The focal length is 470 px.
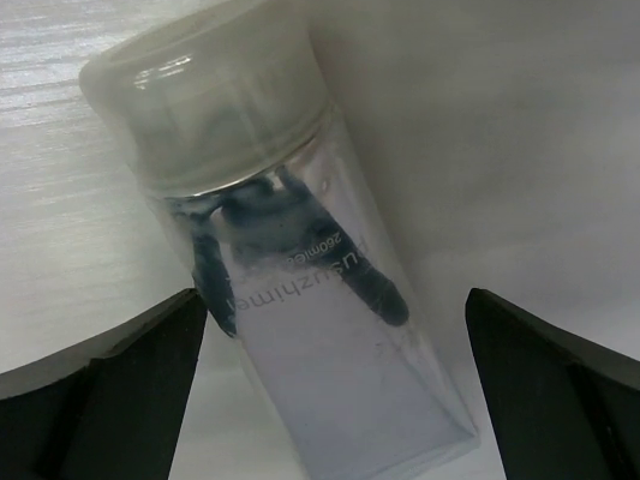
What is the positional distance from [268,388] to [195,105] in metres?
0.085

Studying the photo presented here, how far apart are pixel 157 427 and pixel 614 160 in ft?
0.535

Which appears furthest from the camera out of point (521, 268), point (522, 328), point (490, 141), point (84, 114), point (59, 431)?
point (521, 268)

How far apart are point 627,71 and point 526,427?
116 millimetres

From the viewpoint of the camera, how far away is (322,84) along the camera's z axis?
0.319ft

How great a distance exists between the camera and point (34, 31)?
0.376 feet

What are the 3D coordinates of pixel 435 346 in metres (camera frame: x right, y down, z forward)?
(0.044, 0.040, 0.178)

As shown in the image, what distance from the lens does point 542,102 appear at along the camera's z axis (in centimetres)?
14.3

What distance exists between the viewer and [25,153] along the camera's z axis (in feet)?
0.414

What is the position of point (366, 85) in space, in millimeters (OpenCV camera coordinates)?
(13, -44, 132)

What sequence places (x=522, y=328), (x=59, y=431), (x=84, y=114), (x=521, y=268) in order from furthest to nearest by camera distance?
(x=521, y=268)
(x=84, y=114)
(x=522, y=328)
(x=59, y=431)

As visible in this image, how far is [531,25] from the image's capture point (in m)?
0.132

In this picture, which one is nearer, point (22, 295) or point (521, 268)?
point (22, 295)

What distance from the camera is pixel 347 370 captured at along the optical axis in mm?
144

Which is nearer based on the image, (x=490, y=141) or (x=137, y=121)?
(x=137, y=121)

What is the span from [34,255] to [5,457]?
89 millimetres

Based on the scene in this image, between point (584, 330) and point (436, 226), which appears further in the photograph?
point (584, 330)

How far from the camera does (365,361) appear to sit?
144 millimetres

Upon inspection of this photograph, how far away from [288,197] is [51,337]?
0.103 m

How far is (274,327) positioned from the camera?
0.122 metres

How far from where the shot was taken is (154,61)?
8.3cm

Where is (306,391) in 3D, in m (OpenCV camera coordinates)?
(-0.004, 0.046, 0.144)
